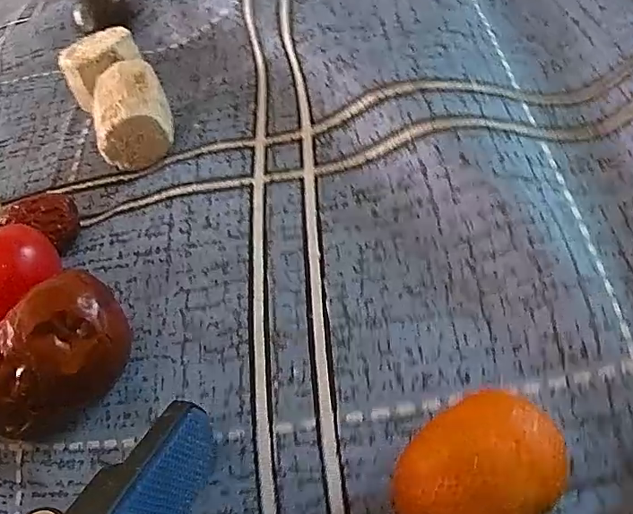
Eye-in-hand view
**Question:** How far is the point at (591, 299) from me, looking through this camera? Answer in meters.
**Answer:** I'd say 0.115m.

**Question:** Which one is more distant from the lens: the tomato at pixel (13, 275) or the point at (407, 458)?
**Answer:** I'd go with the tomato at pixel (13, 275).

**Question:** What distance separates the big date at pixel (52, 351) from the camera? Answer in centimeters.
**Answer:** About 11.2cm from the camera.

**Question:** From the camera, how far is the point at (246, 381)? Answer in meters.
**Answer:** That's 0.124m.

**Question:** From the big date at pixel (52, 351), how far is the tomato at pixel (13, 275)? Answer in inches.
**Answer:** Roughly 1.1in in a straight line.

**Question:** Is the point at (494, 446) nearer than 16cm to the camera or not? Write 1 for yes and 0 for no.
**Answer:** 1

